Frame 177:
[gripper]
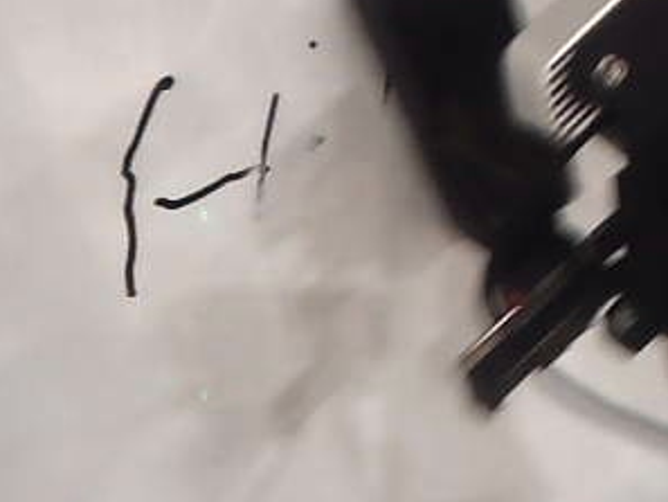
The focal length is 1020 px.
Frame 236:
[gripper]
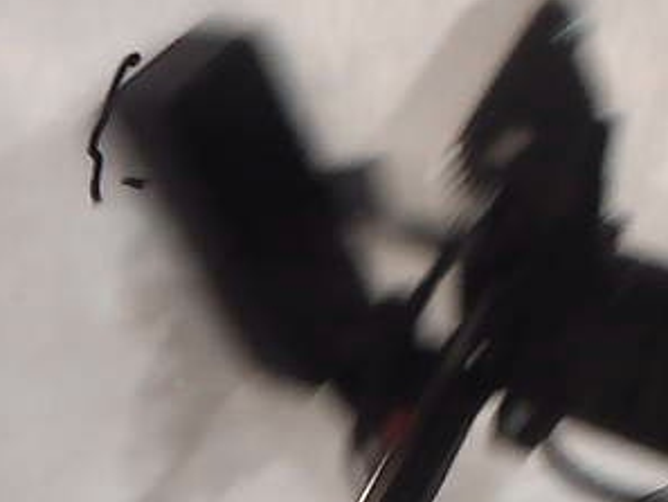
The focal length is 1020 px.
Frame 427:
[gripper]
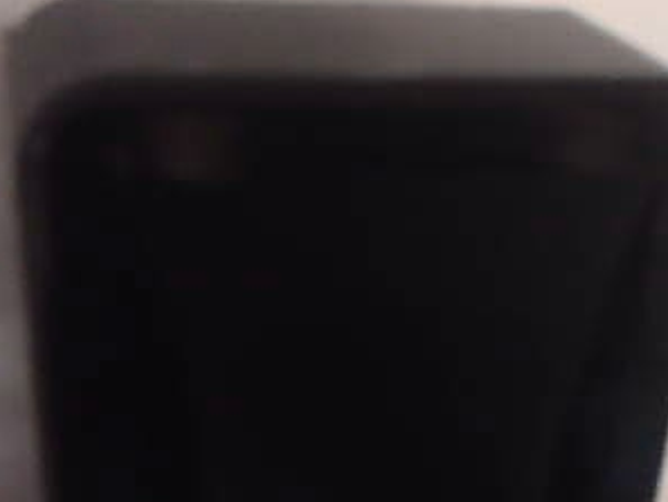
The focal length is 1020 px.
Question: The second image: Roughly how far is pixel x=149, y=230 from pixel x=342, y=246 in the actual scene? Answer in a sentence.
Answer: The actual distance between pixel x=149, y=230 and pixel x=342, y=246 is close to 6.5 centimeters.

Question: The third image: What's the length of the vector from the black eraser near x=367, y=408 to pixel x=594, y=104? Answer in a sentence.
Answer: Pixel x=594, y=104 lies at a distance from the black eraser near x=367, y=408 of about 2.8 centimeters.

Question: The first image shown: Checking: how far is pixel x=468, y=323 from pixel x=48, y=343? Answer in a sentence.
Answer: Taking depth into account, pixel x=468, y=323 and pixel x=48, y=343 are 18.1 centimeters apart.

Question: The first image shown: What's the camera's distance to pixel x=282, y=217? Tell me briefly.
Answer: The picture puts pixel x=282, y=217 at a depth of 37.1 centimeters.

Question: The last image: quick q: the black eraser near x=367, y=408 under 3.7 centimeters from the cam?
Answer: nope

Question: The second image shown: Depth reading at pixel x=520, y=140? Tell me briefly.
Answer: The distance from the camera to pixel x=520, y=140 is 23.6 centimeters.

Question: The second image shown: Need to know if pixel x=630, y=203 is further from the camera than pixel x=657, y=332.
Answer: yep

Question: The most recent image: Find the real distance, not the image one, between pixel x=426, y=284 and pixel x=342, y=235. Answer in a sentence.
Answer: Measured point to point, pixel x=426, y=284 and pixel x=342, y=235 are 0.8 centimeters apart.

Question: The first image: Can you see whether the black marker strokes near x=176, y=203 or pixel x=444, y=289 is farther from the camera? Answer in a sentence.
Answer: Of the black marker strokes near x=176, y=203 and pixel x=444, y=289, the camera is farther from pixel x=444, y=289.

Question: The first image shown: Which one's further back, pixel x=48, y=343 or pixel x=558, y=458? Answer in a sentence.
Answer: Of the pair pixel x=48, y=343 and pixel x=558, y=458, the one farther out is pixel x=558, y=458.

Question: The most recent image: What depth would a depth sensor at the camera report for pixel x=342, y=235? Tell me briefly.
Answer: In camera coordinates, pixel x=342, y=235 has a depth of 7.2 centimeters.

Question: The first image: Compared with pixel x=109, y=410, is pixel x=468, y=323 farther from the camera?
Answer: yep

